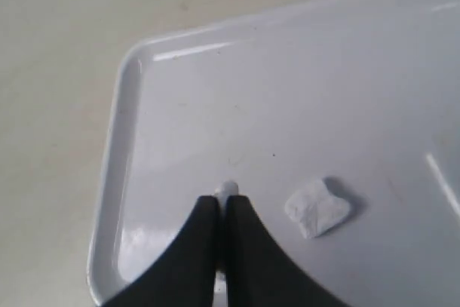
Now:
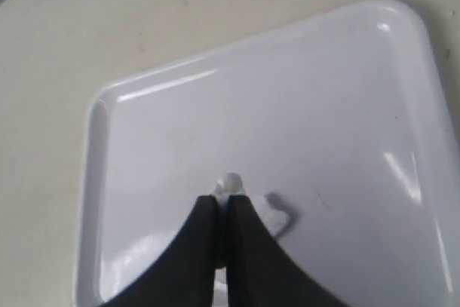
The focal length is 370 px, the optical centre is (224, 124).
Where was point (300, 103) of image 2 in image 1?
[373, 77]
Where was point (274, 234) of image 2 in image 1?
[330, 223]
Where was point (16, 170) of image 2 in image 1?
[32, 127]
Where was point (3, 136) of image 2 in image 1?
[21, 89]
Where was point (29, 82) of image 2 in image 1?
[54, 34]
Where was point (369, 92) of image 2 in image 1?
out of view
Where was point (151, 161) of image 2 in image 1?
[187, 129]
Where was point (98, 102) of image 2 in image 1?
[131, 61]
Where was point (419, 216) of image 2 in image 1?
out of view
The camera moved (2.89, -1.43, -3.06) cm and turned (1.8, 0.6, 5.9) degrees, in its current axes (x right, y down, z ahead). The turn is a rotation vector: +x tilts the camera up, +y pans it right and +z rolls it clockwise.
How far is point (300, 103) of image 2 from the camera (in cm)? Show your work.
In image 1: (373, 77)
Lens distortion: small
With the camera's turn undone = (373, 77) rotated by (-1.8, -0.6, -5.9) degrees = (363, 74)
Parallax in x = 363 - 300 = 63 px
Pixels from centre = 363 - 224 = 139 px
Depth = (focal length * move right - pixels from centre * move ahead) / parallax = (370 * 2.89 - 139 * (-3.06)) / 63 = (1069.3 - (-425.34)) / 63 = 1494.64 / 63 = 23.7 cm
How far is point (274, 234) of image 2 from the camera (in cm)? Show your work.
In image 1: (330, 223)
Lens distortion: small
With the camera's turn undone = (330, 223) rotated by (-1.8, -0.6, -5.9) degrees = (337, 224)
Parallax in x = 337 - 274 = 63 px
Pixels from centre = 337 - 224 = 113 px
Depth = (focal length * move right - pixels from centre * move ahead) / parallax = (370 * 2.89 - 113 * (-3.06)) / 63 = (1069.3 - (-345.78)) / 63 = 1415.08 / 63 = 22.5 cm
